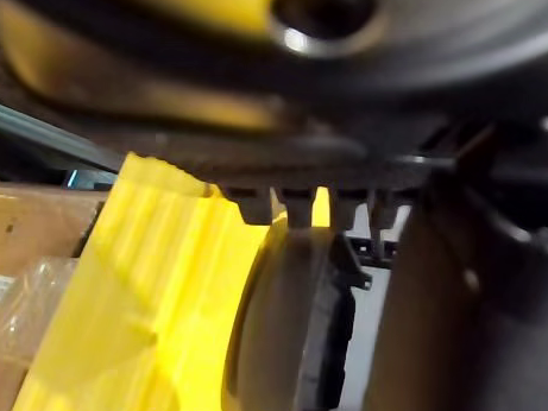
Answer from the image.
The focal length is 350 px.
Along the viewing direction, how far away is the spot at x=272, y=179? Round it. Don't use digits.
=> eight centimetres
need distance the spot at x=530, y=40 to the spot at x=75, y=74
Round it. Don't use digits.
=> six centimetres
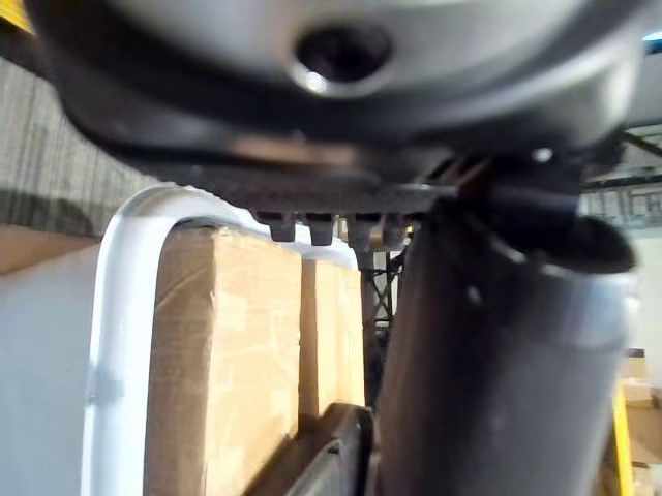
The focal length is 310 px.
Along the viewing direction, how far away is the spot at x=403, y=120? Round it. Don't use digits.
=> five centimetres
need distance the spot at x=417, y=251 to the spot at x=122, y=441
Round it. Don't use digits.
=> twenty-three centimetres
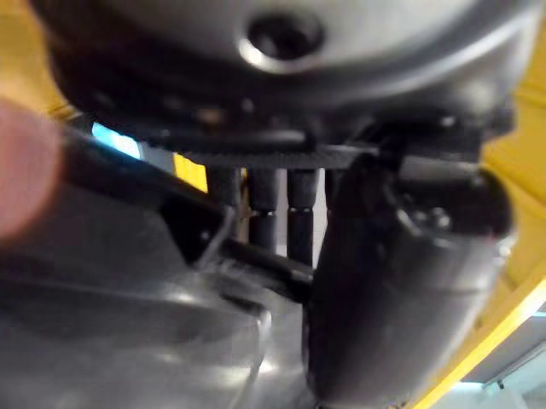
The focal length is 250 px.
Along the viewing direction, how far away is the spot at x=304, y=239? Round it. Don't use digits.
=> fourteen centimetres
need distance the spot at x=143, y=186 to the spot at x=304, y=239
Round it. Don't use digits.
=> ten centimetres
